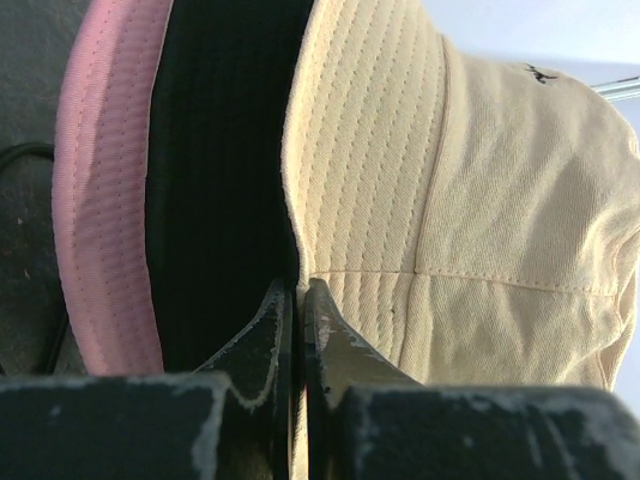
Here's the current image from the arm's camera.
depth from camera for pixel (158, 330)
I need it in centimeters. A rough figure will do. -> 14 centimetres.
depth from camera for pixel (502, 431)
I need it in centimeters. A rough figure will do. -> 3 centimetres.
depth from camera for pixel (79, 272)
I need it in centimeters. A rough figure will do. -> 13 centimetres.
